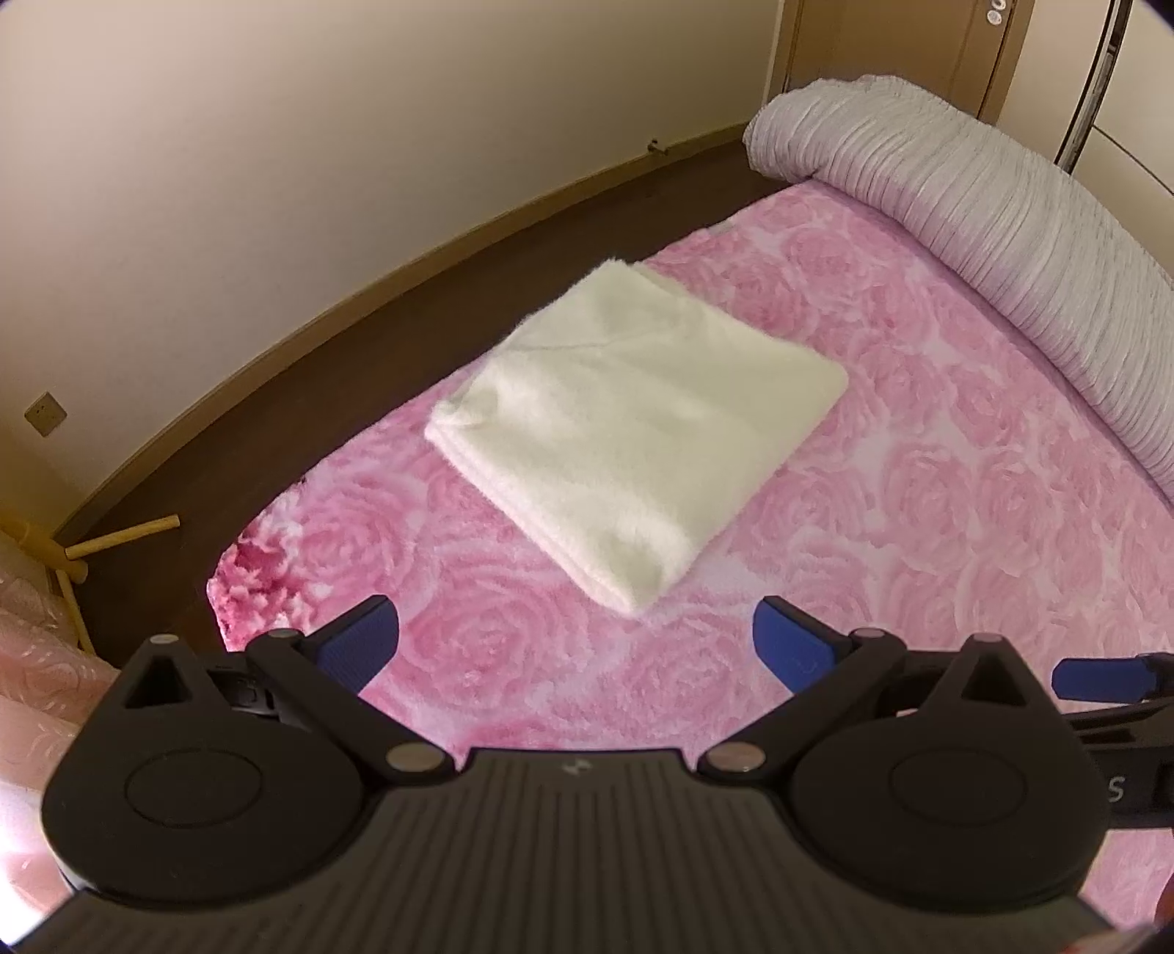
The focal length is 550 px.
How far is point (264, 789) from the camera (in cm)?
4.8
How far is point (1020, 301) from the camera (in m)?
0.527
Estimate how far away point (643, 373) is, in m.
0.415
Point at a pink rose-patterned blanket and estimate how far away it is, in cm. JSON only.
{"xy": [918, 529], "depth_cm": 43.3}
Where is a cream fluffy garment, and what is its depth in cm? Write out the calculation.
Pixel: (632, 434)
Edge pixels: (538, 312), (743, 508)
Size in pixels = √((743 - 538)² + (508 - 312)²) = 284 px
Physical size ≈ 21.9 cm
Depth = focal length × physical size / size in pixels = 550 × 21.9 / 284 = 42.4 cm
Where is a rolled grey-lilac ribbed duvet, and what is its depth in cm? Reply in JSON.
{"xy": [991, 221], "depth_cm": 52.6}
